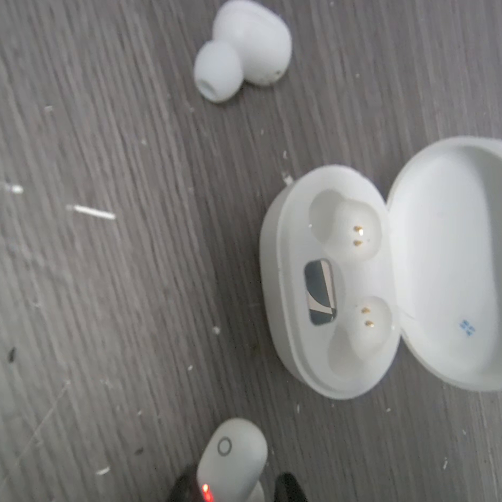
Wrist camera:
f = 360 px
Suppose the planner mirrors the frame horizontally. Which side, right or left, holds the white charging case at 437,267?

left

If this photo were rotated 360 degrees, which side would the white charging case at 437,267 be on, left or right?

right

